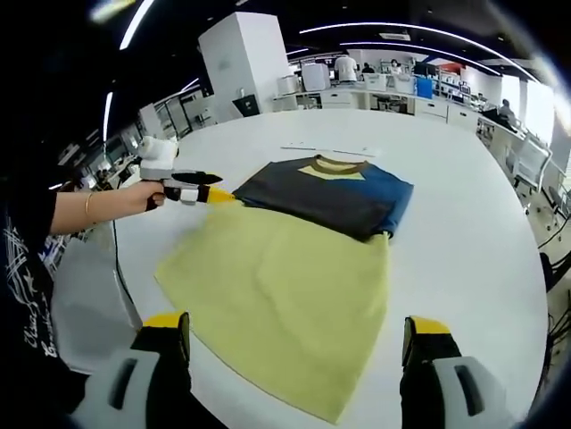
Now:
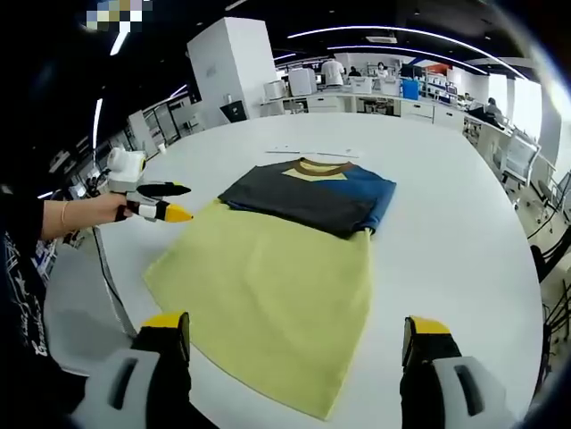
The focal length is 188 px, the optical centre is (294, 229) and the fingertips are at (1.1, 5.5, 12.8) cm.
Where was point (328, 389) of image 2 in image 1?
[339, 393]
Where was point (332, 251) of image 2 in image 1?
[349, 254]
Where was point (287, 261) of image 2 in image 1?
[304, 262]
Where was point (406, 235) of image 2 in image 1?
[423, 240]
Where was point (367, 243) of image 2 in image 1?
[385, 247]
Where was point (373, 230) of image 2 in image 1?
[391, 233]
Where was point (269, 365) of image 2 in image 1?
[282, 368]
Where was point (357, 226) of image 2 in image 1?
[375, 229]
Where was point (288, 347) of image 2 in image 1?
[301, 350]
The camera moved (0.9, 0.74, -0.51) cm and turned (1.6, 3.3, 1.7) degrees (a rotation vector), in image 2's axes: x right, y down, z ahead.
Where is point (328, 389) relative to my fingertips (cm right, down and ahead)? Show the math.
Match in image 1: (339, 393)
Lens distortion: too large to triangulate
Depth by eye ~ 12.5 cm
Right of the camera ~ 3.1 cm
Down from the camera ~ 14.9 cm
Offset = (right, down, depth) - fingertips = (3.1, 14.9, 12.5) - (1.1, 5.5, 12.8) = (2.0, 9.4, -0.3) cm
Between the fingers? no
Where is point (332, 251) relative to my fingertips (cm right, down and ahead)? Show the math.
Match in image 1: (349, 254)
Lens distortion: small
Without the rotation = (349, 254) rotated by (-1.6, -3.3, -1.7) degrees = (338, 257)
Disparity in x = 338 - 332 = 6 px, too small to triangulate
Depth by eye ~ 24.3 cm
Right of the camera = (x - centre x) * depth / focal length = (332 - 294) * 24.3 / 188 = 4.9 cm
Down from the camera = (y - centre y) * depth / focal length = (251 - 229) * 24.3 / 188 = 2.8 cm
Offset = (right, down, depth) - fingertips = (4.9, 2.8, 24.3) - (1.1, 5.5, 12.8) = (3.8, -2.7, 11.5) cm
Between the fingers? no
